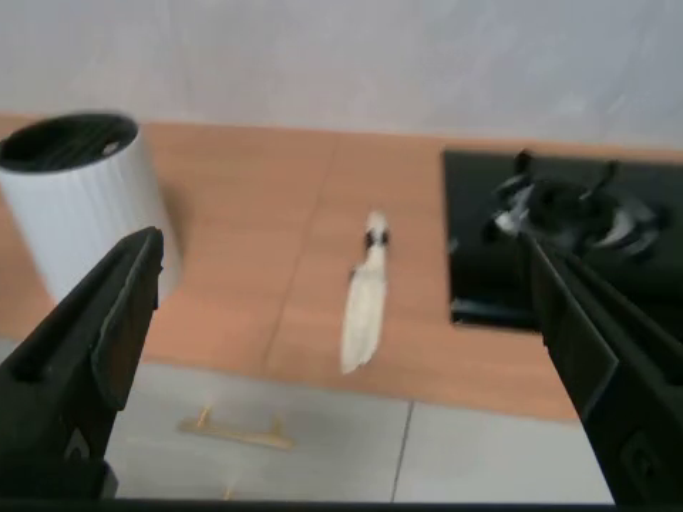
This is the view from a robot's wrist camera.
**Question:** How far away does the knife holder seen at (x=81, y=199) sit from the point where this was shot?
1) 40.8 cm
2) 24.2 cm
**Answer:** 1) 40.8 cm

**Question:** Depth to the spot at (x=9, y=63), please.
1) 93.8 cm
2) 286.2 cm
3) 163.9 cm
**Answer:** 1) 93.8 cm

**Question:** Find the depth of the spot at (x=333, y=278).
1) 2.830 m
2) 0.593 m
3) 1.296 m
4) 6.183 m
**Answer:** 2) 0.593 m

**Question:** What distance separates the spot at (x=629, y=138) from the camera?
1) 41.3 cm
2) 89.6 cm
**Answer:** 2) 89.6 cm

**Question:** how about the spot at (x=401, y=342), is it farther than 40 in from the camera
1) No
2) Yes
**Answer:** 1) No

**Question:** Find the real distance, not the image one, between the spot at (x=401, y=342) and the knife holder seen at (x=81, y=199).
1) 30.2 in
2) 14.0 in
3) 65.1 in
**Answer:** 2) 14.0 in

